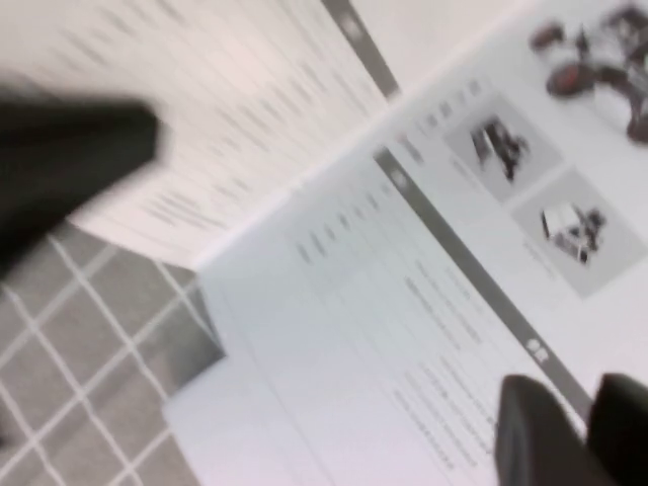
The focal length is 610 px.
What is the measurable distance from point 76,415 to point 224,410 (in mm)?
98

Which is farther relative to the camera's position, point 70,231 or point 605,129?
point 70,231

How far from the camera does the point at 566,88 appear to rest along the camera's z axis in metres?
0.25

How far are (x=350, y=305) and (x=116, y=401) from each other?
0.14 meters

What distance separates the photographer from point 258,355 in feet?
0.90

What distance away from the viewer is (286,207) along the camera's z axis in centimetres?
28.2

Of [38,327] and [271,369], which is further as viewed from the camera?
[38,327]

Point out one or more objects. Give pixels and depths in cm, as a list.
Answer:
- printed table [456,254]: 25.3 cm

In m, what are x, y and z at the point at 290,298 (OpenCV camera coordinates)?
(-0.014, 0.019, 0.274)

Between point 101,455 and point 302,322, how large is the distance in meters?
0.13

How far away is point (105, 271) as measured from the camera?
324mm

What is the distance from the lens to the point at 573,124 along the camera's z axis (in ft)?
0.80

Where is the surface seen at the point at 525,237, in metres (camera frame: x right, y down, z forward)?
(0.081, -0.007, 0.245)

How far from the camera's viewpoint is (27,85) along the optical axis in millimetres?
170

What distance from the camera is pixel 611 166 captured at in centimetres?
23.7

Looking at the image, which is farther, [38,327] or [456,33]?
[38,327]

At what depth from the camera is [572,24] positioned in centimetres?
25.1

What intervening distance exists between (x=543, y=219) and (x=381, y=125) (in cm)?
7.9
